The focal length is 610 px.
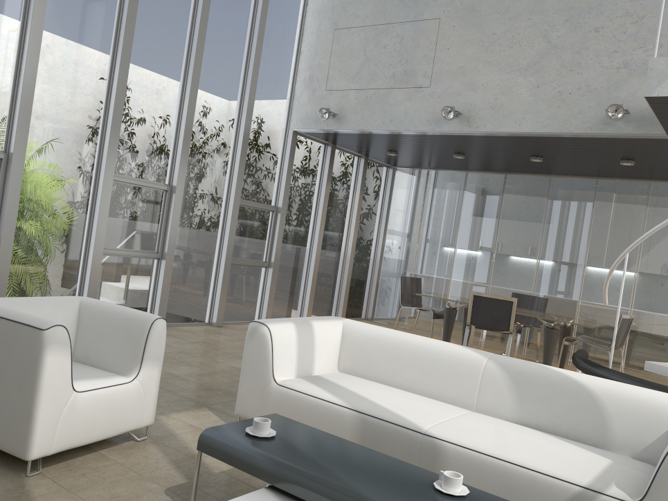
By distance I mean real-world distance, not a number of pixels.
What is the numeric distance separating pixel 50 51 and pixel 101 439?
4.06 meters

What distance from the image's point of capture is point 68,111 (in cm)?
588

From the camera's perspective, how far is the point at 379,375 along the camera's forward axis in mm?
4054

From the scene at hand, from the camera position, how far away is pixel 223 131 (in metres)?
7.50

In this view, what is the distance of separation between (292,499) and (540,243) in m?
7.58

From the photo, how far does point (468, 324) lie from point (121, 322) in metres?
4.80

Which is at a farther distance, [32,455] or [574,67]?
[574,67]

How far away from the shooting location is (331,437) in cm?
273

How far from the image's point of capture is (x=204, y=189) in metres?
7.37

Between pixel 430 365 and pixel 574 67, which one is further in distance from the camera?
pixel 574 67

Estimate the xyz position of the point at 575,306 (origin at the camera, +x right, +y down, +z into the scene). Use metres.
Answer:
(3.42, 0.79, 8.68)

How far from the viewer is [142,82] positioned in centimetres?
650

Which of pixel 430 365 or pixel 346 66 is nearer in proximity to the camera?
pixel 430 365

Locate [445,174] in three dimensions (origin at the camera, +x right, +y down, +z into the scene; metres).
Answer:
(1.82, -1.25, 10.02)

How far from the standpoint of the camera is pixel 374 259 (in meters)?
10.7

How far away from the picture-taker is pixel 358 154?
9.82 metres

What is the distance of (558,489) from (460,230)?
24.0 feet

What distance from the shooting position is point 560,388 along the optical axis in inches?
135

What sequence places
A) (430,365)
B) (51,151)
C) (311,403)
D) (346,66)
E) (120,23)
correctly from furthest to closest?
(346,66) → (120,23) → (51,151) → (430,365) → (311,403)

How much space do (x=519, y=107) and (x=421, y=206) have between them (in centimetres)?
377

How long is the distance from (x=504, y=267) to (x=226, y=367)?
17.3 ft

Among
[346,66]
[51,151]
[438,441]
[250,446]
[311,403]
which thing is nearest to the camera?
[250,446]

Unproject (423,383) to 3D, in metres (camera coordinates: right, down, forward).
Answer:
(0.57, 0.84, 3.87)
